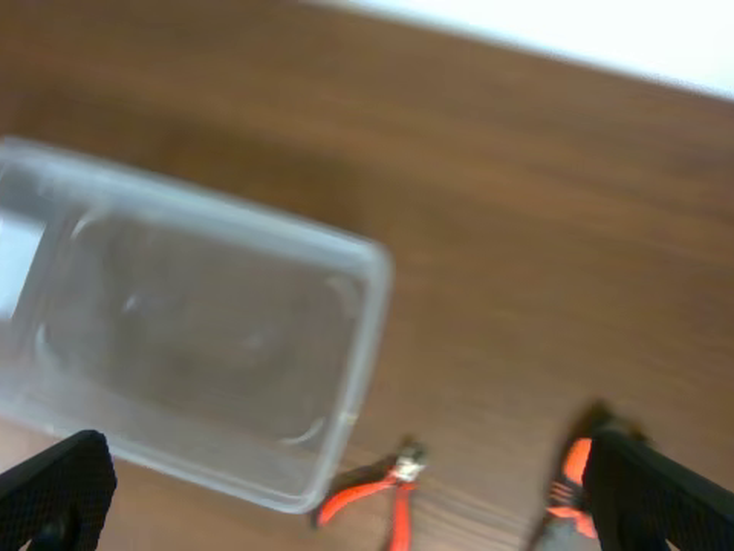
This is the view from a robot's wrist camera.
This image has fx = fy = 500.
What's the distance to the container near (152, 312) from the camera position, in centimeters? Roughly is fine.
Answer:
45
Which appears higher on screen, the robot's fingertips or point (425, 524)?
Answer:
the robot's fingertips
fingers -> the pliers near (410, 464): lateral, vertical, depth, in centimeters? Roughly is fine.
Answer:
right by 5, down by 24 and forward by 24
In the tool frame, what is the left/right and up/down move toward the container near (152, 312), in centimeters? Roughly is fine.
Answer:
left by 18 and down by 15
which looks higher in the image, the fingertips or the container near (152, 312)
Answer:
the container near (152, 312)
